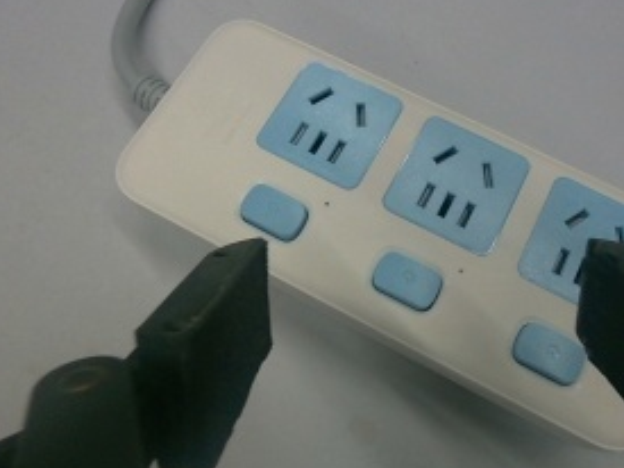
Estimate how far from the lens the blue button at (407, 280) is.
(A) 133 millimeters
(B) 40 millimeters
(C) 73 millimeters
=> A
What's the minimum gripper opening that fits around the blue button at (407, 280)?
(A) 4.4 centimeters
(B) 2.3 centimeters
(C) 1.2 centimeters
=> C
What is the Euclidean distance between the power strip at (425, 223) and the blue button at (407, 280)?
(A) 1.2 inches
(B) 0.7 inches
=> B
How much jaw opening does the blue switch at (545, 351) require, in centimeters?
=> 1.2 centimeters.
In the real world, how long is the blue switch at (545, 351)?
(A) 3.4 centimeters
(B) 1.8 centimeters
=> B
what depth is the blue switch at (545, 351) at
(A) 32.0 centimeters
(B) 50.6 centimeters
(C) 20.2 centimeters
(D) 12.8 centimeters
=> D
